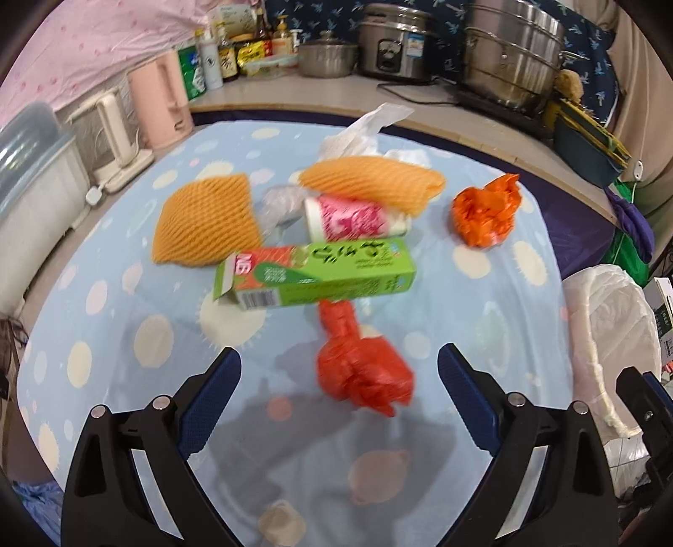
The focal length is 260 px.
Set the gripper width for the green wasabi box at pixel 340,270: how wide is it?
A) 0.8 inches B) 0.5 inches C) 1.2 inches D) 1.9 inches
D)
